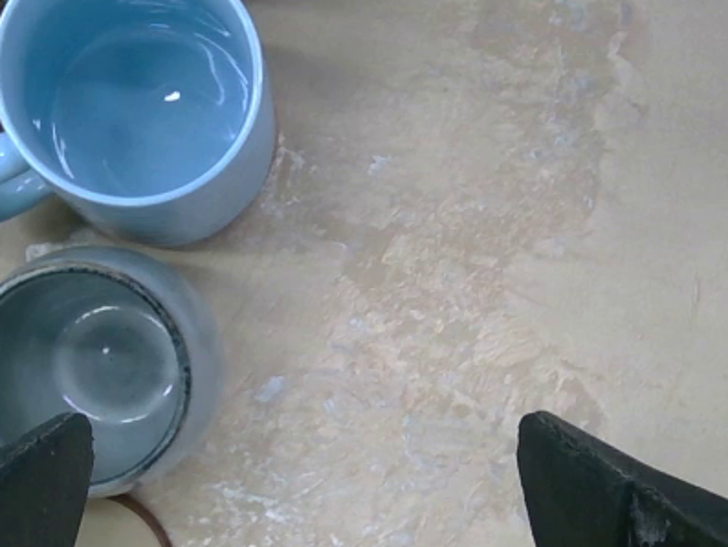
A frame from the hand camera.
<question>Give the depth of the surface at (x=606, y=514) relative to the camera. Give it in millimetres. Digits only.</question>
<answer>106</answer>
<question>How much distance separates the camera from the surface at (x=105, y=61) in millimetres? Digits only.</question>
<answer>314</answer>
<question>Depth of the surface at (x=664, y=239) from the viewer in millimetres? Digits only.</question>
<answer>374</answer>
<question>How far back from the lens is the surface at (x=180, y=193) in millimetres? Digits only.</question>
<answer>244</answer>
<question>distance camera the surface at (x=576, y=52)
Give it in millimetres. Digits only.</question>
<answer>372</answer>
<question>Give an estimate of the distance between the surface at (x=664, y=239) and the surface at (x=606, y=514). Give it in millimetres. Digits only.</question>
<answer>296</answer>
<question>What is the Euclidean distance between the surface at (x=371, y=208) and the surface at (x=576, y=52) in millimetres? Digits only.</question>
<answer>128</answer>
